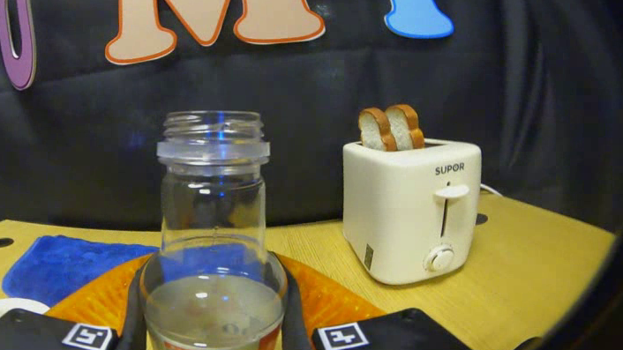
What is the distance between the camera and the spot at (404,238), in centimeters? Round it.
30cm, roughly.
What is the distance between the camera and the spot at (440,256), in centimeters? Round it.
29cm, roughly.
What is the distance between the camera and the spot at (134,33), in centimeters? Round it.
34cm, roughly.
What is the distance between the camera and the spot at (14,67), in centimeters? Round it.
27cm, roughly.
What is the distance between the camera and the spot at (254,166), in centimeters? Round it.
10cm, roughly.
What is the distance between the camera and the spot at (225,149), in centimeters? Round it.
9cm, roughly.
